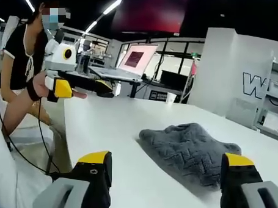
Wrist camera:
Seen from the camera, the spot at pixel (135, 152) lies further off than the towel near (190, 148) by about 4.5 cm.
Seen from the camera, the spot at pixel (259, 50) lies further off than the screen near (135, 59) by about 76.2 cm.
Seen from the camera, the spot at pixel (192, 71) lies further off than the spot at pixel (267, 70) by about 122.1 cm.
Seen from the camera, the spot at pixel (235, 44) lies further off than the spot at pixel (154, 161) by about 174.3 cm.
